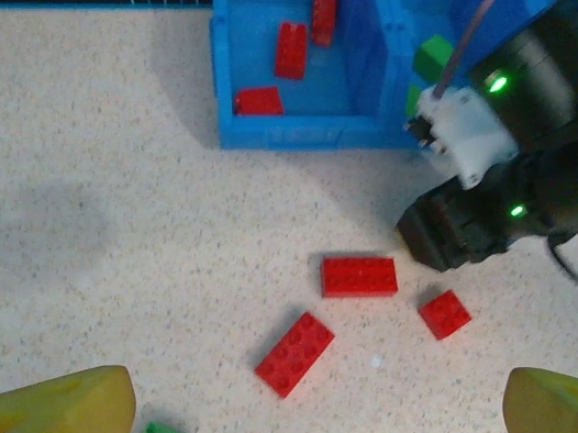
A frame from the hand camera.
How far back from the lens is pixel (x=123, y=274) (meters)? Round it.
0.36 meters.
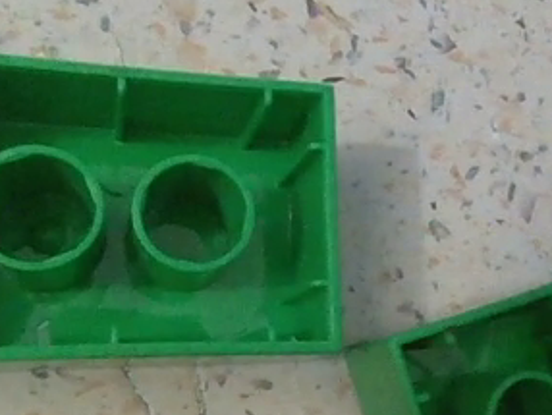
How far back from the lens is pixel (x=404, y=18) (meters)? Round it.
0.12 meters.
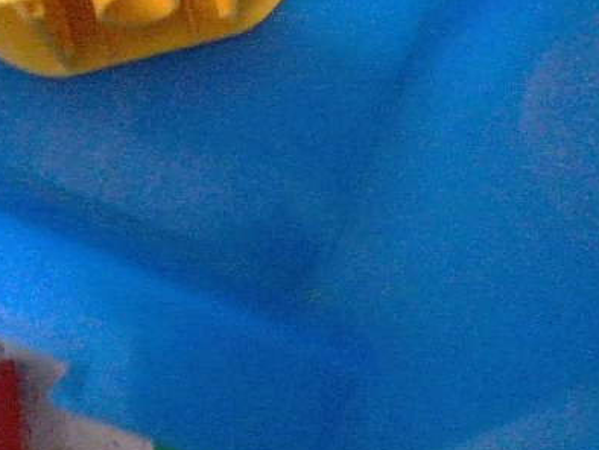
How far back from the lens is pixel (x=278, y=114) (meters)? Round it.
0.11 meters.
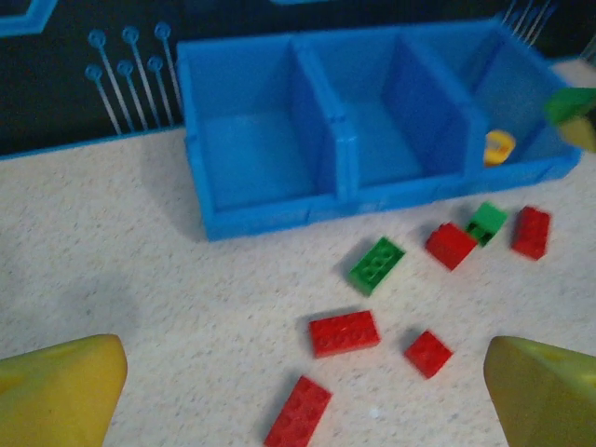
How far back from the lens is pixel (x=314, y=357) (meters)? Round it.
0.34 meters.
